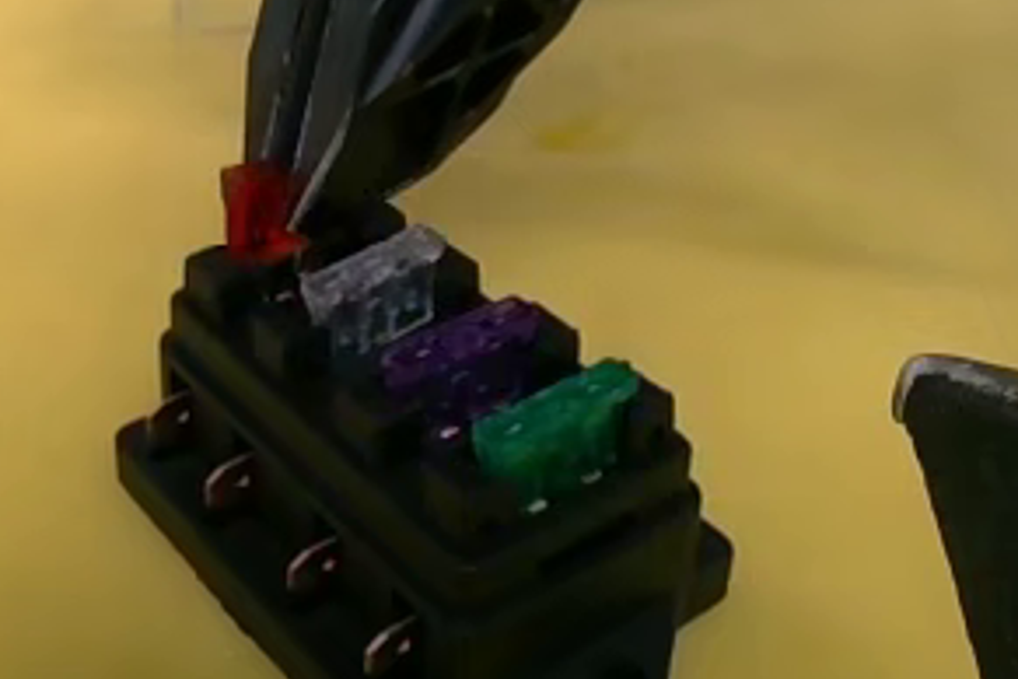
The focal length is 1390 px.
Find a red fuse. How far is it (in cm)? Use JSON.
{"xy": [257, 201], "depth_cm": 17.2}
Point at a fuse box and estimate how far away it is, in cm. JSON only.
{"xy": [414, 512], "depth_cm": 14.6}
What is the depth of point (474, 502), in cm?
14.0
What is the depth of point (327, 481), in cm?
15.5
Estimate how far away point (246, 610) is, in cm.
16.2
